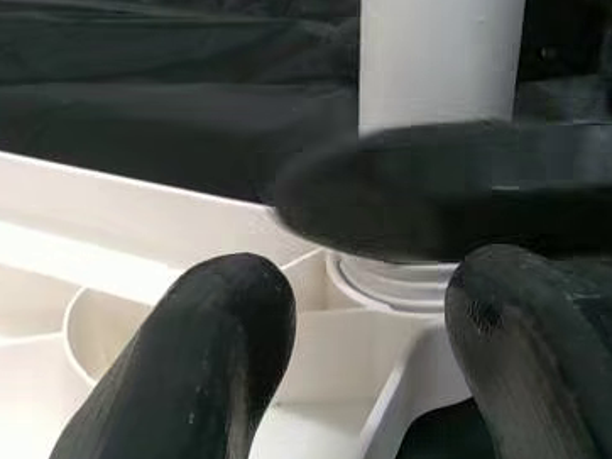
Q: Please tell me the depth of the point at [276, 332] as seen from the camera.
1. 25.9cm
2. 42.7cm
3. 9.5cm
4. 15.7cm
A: 3
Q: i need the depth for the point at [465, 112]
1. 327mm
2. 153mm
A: 2
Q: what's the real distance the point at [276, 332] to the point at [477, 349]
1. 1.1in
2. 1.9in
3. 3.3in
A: 1
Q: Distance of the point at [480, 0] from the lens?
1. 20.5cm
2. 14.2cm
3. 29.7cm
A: 2
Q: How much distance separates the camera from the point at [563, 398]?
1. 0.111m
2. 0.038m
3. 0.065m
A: 3
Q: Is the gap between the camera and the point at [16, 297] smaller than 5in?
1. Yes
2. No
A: 2
